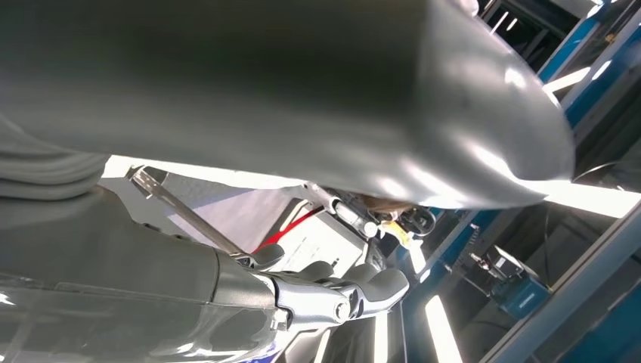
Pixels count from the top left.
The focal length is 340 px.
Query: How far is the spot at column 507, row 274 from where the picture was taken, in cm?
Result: 210.7 centimeters
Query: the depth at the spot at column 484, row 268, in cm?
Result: 220.8 centimeters
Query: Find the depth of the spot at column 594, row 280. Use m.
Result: 2.054 meters
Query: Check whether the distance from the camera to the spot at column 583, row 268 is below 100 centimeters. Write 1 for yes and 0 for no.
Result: 0
